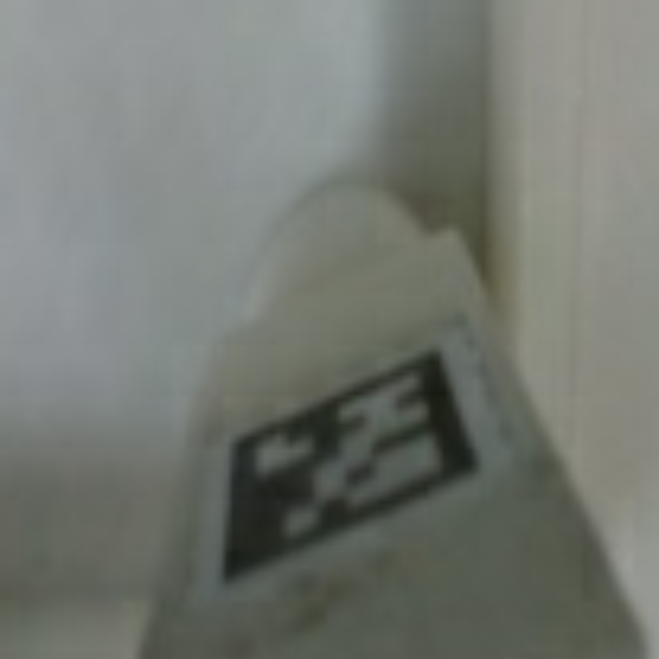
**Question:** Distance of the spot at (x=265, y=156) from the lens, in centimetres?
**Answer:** 14.0cm

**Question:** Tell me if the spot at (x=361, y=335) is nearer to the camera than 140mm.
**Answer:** yes

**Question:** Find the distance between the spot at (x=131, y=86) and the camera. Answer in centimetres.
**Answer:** 13.9cm

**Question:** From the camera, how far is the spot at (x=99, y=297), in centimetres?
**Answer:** 14.3cm

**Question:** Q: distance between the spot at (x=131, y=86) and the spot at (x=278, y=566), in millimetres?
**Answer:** 70mm

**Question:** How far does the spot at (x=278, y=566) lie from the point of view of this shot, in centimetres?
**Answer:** 8.0cm

